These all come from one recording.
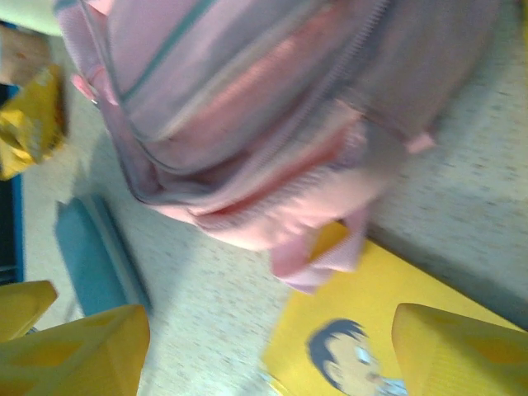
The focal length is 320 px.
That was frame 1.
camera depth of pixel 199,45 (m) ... 0.200
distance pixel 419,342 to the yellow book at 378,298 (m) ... 0.124
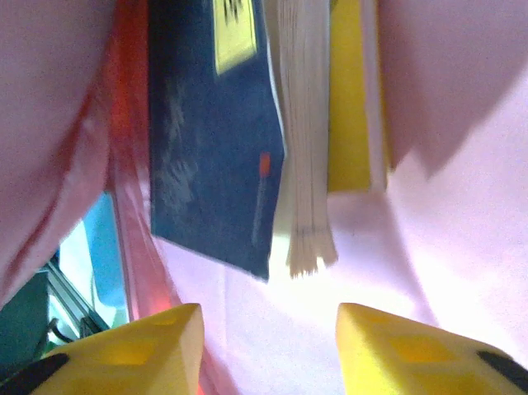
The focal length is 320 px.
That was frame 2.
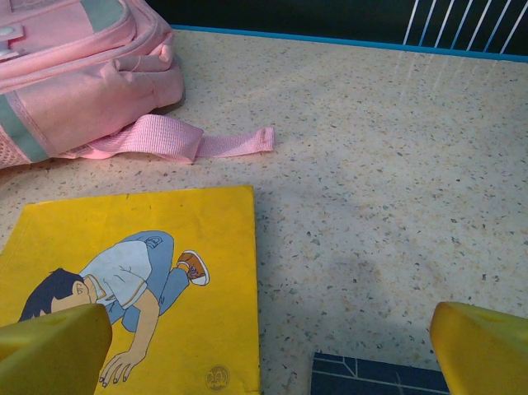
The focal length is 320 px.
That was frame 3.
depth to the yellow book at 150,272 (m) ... 0.165
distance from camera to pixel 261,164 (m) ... 0.240
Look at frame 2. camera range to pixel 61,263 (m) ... 0.563
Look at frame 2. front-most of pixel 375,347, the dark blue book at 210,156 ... pixel 375,347
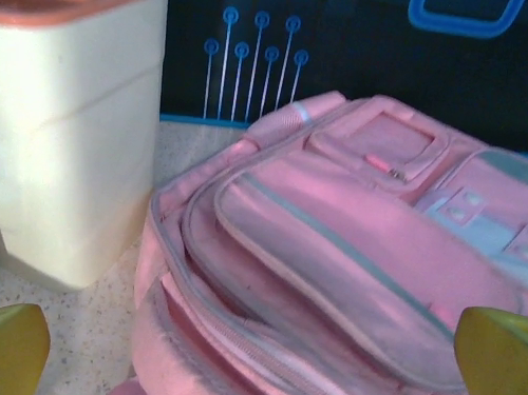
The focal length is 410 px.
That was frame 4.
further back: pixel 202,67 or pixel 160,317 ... pixel 202,67
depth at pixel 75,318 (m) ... 0.284
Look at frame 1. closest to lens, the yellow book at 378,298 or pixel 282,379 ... yellow book at 378,298
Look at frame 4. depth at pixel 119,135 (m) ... 0.257
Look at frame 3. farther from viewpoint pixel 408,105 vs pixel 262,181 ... pixel 408,105
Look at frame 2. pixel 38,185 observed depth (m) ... 0.189
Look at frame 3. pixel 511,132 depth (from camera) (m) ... 0.264
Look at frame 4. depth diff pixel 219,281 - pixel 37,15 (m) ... 0.095
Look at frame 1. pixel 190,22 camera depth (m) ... 0.209
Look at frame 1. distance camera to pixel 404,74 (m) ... 0.147
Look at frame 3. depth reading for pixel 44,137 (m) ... 0.198
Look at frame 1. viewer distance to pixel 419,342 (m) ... 0.079
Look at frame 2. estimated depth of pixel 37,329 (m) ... 0.623
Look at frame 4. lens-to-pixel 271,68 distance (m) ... 0.505
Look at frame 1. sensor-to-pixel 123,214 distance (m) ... 0.372
